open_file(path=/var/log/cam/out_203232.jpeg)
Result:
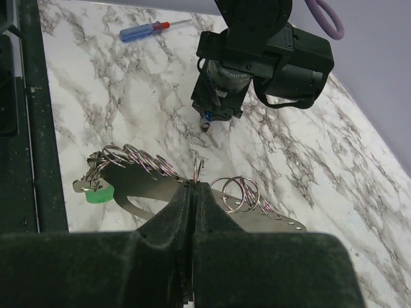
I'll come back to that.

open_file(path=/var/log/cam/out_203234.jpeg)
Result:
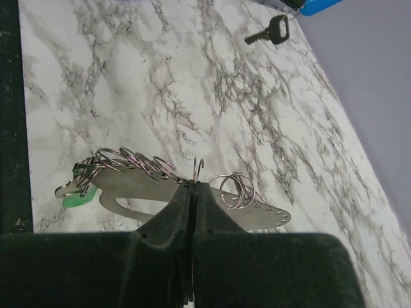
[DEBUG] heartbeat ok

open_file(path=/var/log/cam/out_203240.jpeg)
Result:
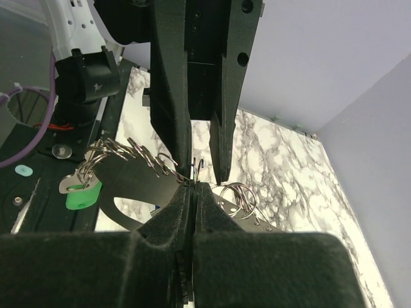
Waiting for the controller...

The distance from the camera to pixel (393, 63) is 75.7 centimeters.
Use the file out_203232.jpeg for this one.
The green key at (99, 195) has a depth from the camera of 16.1 centimeters.
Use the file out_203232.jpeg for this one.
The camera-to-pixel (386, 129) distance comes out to 63.3 centimeters.
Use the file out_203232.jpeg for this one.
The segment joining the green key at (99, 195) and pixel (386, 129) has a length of 71.2 centimeters.
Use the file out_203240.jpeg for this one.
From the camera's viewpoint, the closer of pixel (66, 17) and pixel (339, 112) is pixel (66, 17).
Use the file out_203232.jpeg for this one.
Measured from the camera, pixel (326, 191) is 47.6 centimeters away.
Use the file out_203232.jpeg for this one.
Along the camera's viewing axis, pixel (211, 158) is 42.8 centimeters out.
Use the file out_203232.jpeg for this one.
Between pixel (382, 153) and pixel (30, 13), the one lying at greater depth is pixel (382, 153).
